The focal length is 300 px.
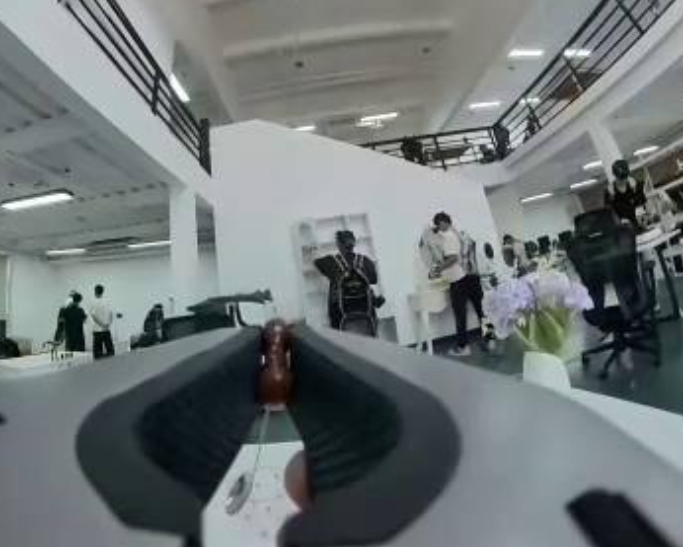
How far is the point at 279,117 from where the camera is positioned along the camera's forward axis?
8.691 m

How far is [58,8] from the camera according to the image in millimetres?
809

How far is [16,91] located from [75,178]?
186.1cm

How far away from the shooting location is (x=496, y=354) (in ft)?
11.723

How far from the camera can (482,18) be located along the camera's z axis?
17.355 ft

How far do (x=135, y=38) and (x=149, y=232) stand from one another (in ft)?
14.220

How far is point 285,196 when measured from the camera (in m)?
4.251

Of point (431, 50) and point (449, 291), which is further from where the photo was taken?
point (431, 50)

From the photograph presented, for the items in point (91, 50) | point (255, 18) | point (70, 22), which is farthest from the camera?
point (255, 18)

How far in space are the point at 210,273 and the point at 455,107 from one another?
8.464 m

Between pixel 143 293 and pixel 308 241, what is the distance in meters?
4.307

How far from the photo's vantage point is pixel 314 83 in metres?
7.388

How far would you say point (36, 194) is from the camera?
91.91 inches

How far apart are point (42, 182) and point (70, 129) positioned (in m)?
1.825

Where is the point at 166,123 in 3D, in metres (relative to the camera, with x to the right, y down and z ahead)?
(-2.166, -1.792, 2.948)

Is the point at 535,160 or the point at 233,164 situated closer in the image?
the point at 233,164

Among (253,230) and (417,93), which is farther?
(417,93)

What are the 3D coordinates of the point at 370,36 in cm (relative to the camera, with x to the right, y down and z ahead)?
(98.5, -565.4, 586.6)

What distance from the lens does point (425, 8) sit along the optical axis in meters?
5.437

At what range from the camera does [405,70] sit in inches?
296.57

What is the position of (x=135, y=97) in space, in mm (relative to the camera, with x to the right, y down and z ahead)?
(-1830, -1490, 1913)

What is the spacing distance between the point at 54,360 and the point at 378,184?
5.682 metres

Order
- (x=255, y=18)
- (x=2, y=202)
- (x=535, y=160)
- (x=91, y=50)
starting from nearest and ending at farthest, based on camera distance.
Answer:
(x=91, y=50), (x=2, y=202), (x=255, y=18), (x=535, y=160)
